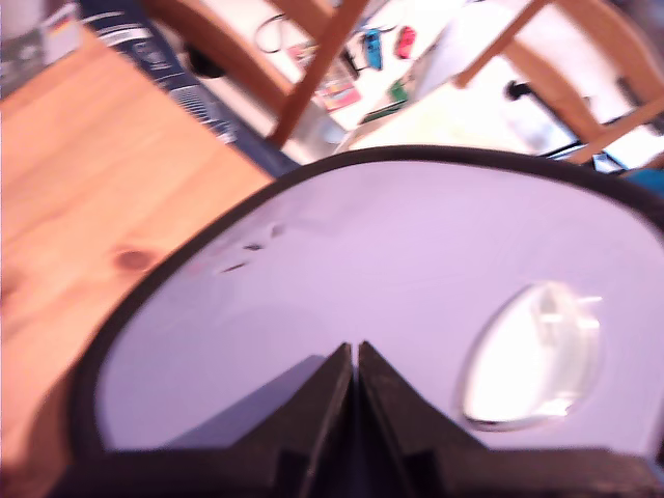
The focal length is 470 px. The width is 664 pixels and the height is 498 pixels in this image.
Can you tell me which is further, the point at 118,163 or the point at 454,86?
the point at 454,86

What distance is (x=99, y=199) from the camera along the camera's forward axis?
0.411m

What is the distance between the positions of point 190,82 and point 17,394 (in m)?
0.396

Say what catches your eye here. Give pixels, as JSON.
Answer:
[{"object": "lid", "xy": [395, 302]}]

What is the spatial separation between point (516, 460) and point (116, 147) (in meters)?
0.454

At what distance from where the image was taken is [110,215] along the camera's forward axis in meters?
0.411

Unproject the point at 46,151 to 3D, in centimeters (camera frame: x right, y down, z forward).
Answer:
(-24.9, -8.2, 40.6)

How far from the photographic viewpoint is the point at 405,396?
97mm

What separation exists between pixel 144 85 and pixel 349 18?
0.246 m

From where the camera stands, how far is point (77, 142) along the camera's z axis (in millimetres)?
420

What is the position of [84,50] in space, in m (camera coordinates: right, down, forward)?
(-0.241, -0.190, 0.454)

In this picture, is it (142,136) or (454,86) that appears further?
(454,86)

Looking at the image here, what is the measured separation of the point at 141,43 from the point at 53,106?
0.195 meters

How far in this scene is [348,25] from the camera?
1.828 ft

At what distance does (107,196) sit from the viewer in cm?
41.5

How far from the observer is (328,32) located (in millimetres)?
575

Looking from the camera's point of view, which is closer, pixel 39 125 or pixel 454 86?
pixel 39 125

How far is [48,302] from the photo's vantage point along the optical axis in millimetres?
368
